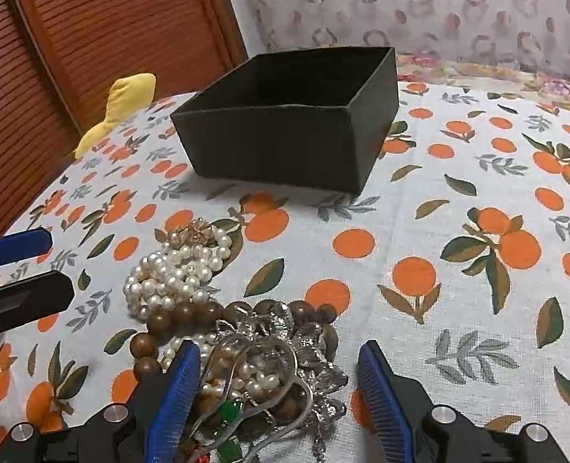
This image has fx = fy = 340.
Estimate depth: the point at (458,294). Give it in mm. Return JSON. {"result_mm": 133}
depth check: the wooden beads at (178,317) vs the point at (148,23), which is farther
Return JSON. {"result": "point at (148,23)"}
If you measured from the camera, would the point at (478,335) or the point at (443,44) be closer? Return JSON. {"result": "point at (478,335)"}
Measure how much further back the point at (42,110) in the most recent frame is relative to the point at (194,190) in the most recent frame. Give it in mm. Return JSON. {"result_mm": 435}
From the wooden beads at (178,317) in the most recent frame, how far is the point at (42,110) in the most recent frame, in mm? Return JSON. {"result_mm": 878}
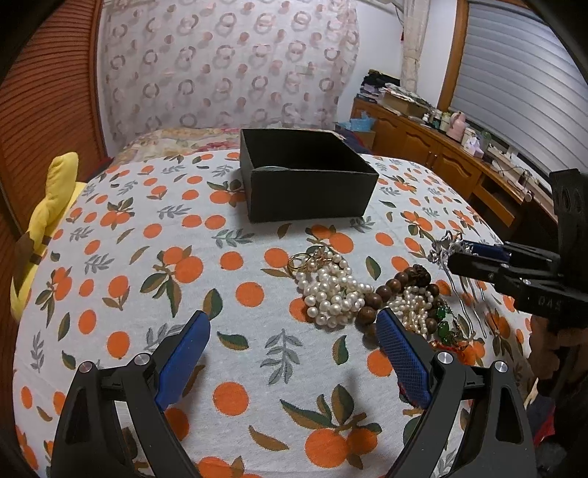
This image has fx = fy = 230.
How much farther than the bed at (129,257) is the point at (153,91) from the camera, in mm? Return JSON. {"result_mm": 1121}
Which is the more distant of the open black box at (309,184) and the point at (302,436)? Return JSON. {"result": "open black box at (309,184)"}
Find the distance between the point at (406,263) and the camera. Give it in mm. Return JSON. {"result_mm": 207}
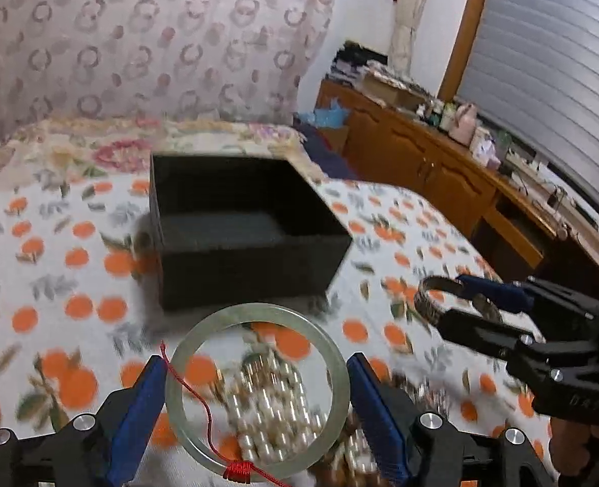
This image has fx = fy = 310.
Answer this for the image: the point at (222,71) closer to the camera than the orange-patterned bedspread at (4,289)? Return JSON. {"result": false}
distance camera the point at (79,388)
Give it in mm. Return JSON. {"result_mm": 127}
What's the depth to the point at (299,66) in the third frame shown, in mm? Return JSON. {"result_mm": 1977}
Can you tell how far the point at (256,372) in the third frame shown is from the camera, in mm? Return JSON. {"result_mm": 176}
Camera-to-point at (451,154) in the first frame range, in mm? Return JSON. {"result_mm": 207}
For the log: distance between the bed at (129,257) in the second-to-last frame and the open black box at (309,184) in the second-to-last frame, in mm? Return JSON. {"result_mm": 178}
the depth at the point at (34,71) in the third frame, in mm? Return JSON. {"result_mm": 1153}
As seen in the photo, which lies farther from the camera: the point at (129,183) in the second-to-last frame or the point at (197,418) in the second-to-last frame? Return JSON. {"result": "point at (129,183) in the second-to-last frame"}
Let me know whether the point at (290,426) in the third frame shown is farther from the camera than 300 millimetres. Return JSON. {"result": false}
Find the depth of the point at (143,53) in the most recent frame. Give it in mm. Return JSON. {"result_mm": 1490}
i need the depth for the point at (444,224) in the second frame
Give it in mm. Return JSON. {"result_mm": 276}
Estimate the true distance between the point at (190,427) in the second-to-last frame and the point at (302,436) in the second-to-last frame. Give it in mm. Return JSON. {"result_mm": 65}
